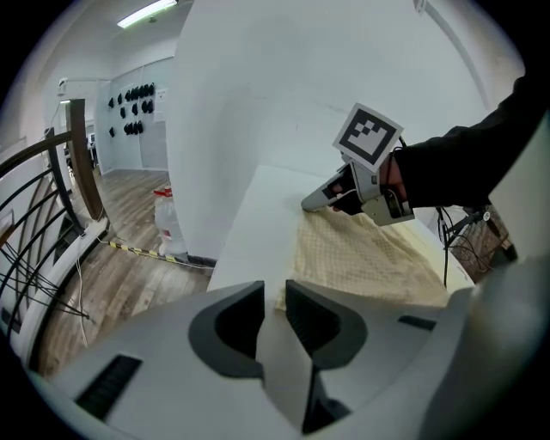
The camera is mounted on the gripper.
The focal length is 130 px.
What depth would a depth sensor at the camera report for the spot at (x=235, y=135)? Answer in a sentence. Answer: The estimated depth of the spot at (x=235, y=135) from the camera is 442 mm.
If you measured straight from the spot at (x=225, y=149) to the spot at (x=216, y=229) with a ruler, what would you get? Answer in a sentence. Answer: The vector from the spot at (x=225, y=149) to the spot at (x=216, y=229) has a length of 419 mm.
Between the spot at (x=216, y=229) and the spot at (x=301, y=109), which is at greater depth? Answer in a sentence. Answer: As for the spot at (x=216, y=229) and the spot at (x=301, y=109), the farther away is the spot at (x=216, y=229).
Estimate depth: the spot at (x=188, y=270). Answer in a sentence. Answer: The z-distance from the camera to the spot at (x=188, y=270) is 831 mm.
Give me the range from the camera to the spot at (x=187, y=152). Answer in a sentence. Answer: Judging by eye, the spot at (x=187, y=152) is 462 mm from the camera.
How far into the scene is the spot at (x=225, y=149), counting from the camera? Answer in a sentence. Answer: The spot at (x=225, y=149) has a depth from the camera of 471 mm.
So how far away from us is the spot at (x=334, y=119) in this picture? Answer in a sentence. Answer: Seen from the camera, the spot at (x=334, y=119) lies at a depth of 407 mm.
